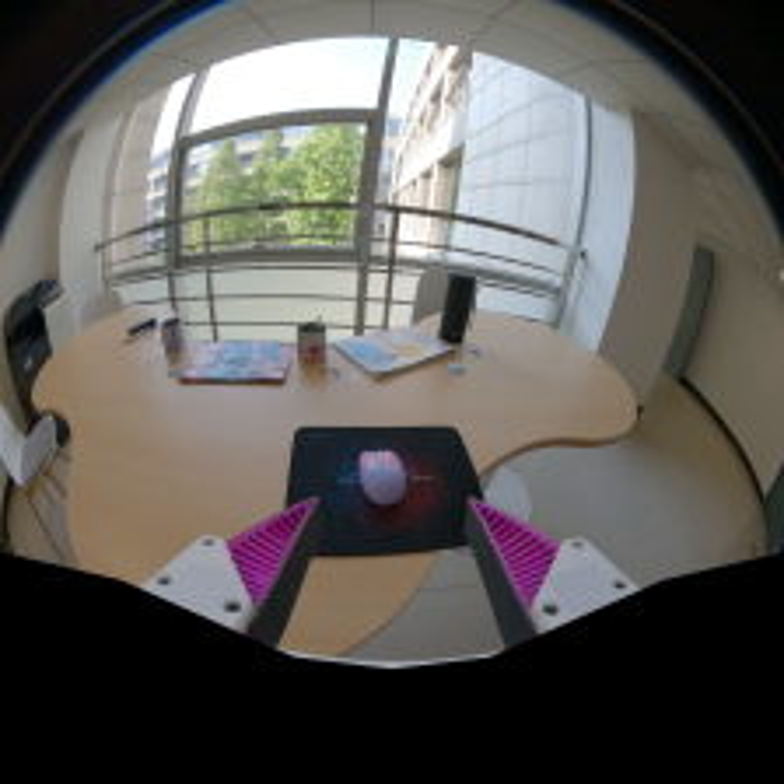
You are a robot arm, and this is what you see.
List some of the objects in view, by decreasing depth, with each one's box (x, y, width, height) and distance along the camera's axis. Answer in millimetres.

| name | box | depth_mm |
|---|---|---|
| white chair | [410, 266, 38, 60] | 1549 |
| white chair | [483, 466, 49, 56] | 1374 |
| black cylindrical speaker | [441, 273, 35, 70] | 832 |
| colorful magazine | [332, 326, 123, 48] | 791 |
| colorful magazine | [178, 340, 116, 42] | 708 |
| metal can | [161, 318, 25, 42] | 690 |
| mug | [298, 322, 28, 42] | 685 |
| black mouse pad | [287, 427, 196, 129] | 485 |
| white computer mouse | [360, 452, 46, 52] | 409 |

